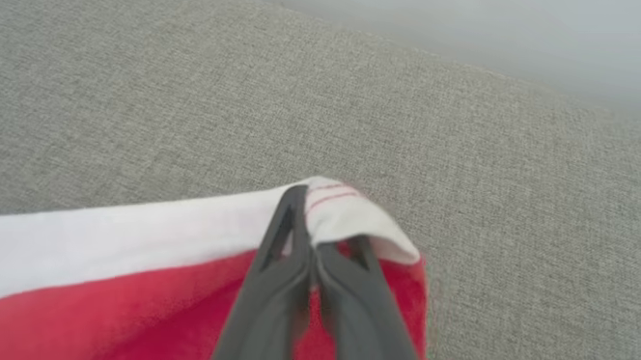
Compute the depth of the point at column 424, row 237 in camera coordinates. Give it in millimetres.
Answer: approximately 177 mm
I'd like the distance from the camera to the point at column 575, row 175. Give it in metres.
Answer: approximately 0.203 m
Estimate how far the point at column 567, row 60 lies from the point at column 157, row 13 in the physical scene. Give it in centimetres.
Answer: approximately 30.9 cm
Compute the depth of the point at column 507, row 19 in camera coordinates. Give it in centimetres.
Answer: approximately 36.0 cm
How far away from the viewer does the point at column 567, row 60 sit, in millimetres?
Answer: approximately 369 mm
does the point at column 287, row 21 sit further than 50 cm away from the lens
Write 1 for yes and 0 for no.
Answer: 0
